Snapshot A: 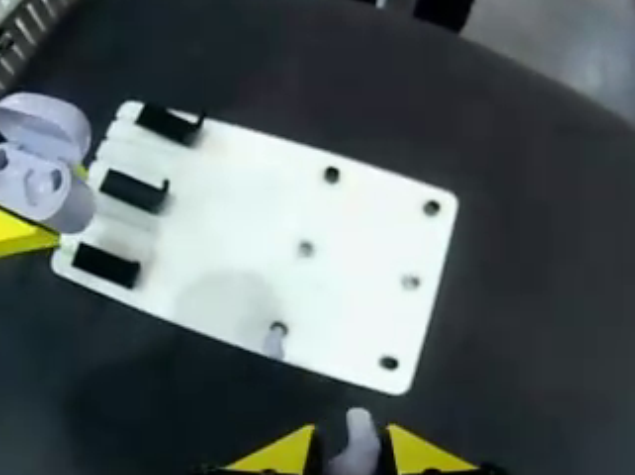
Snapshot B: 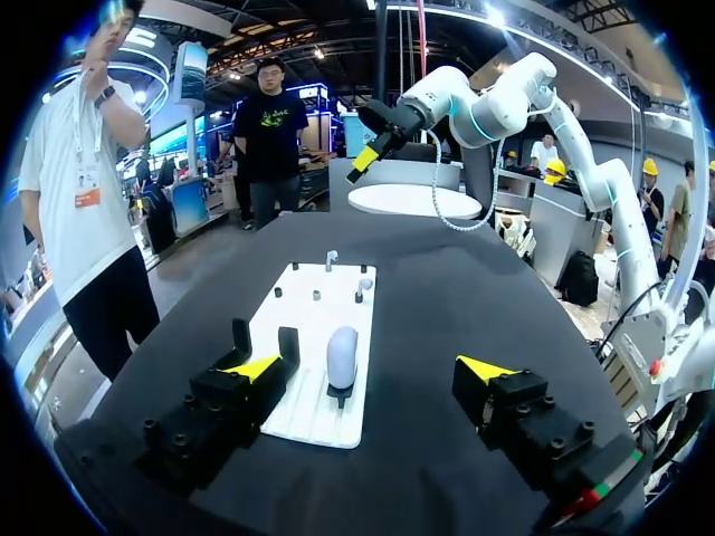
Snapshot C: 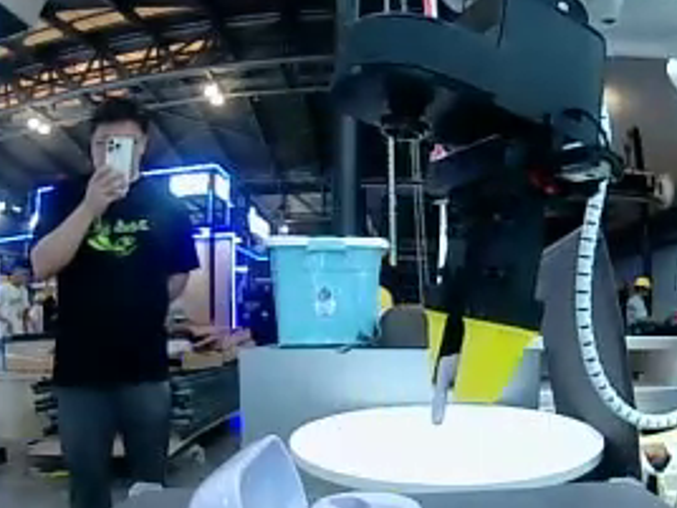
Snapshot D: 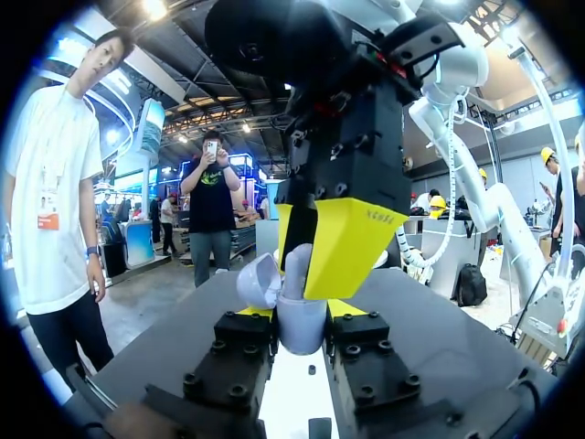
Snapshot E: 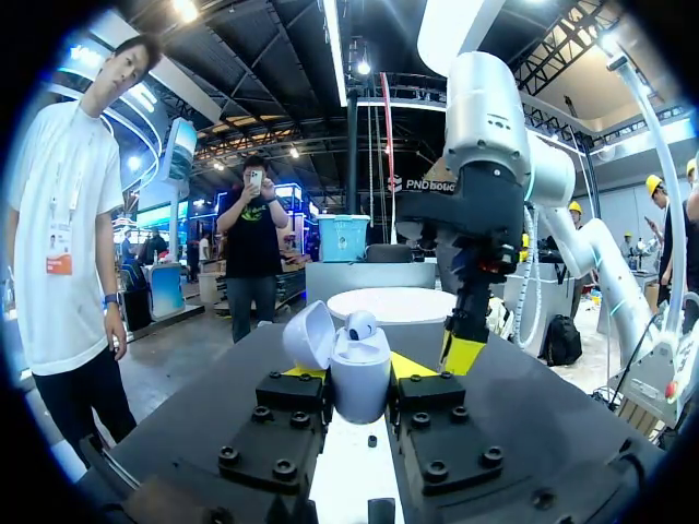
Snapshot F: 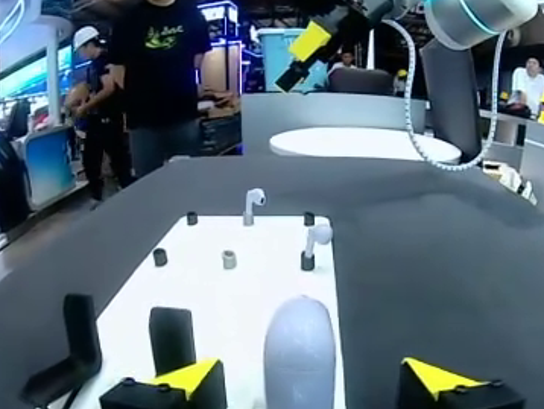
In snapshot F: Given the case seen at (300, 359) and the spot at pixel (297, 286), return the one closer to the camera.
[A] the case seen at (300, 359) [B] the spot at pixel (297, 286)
[A]
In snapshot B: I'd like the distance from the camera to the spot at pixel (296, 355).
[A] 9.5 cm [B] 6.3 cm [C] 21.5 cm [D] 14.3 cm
[C]
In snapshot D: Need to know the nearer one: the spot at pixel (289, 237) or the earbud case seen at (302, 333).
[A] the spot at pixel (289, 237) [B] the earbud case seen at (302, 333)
[B]
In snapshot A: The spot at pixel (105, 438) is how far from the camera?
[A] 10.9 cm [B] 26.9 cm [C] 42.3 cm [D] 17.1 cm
[B]
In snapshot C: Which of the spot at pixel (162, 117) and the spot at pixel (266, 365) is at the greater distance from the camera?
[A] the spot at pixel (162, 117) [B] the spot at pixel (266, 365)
[A]
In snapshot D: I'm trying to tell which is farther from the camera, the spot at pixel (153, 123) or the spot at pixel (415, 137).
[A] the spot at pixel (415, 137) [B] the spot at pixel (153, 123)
[A]
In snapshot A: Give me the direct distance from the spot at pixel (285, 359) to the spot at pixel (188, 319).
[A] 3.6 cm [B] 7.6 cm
[B]
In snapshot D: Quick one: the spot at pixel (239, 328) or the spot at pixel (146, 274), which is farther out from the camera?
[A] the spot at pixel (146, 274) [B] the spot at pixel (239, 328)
[A]
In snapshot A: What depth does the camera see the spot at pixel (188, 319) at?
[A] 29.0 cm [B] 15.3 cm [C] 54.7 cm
[A]
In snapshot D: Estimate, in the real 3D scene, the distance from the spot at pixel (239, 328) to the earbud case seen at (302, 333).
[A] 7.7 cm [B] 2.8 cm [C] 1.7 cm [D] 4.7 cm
[B]
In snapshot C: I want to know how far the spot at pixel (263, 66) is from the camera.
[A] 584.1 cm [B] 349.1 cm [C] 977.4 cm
[A]
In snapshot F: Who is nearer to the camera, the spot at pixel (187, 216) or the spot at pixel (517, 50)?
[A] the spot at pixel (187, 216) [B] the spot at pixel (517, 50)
[A]
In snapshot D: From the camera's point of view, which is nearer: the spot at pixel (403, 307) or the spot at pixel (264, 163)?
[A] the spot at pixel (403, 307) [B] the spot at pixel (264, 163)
[A]
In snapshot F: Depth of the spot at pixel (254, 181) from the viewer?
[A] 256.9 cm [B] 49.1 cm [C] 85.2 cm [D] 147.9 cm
[B]
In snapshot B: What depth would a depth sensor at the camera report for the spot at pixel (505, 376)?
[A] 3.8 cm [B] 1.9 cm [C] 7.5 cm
[C]
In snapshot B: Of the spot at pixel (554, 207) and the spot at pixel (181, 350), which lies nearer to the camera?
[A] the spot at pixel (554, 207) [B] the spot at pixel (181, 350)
[B]
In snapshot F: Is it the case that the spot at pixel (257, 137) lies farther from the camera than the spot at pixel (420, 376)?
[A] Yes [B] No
[A]
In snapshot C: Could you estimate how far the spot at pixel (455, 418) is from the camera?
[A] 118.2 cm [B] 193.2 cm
[A]
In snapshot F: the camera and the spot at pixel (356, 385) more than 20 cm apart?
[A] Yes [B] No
[B]
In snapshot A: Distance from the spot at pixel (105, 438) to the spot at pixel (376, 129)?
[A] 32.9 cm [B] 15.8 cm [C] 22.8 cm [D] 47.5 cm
[A]
